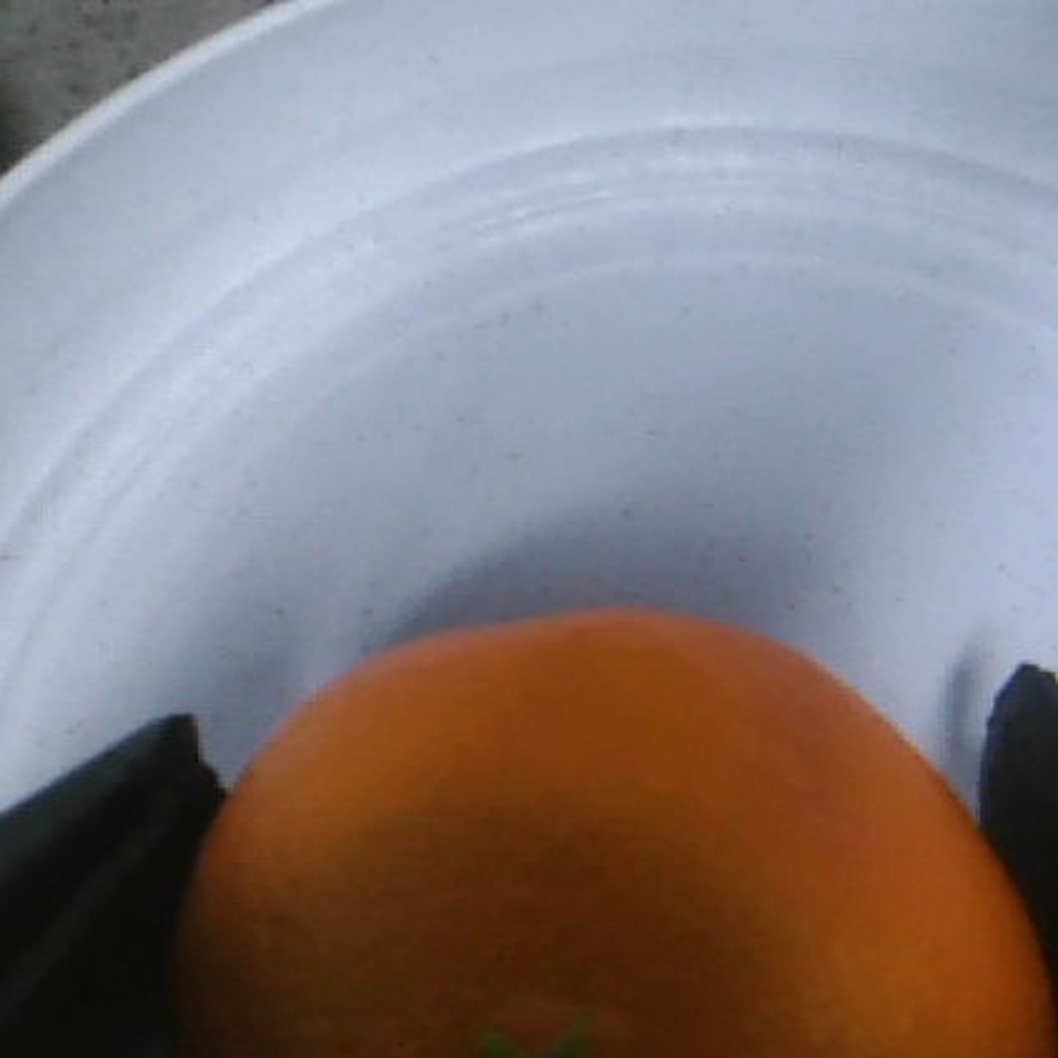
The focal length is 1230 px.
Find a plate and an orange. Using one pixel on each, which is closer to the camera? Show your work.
Plate: pixel (943, 344), depth ≈ 15.4 cm
Orange: pixel (592, 908), depth ≈ 7.9 cm
Comparison: 7.9 < 15.4
Answer: orange
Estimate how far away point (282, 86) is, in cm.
14.0
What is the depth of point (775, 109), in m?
0.15
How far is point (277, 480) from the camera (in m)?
0.15
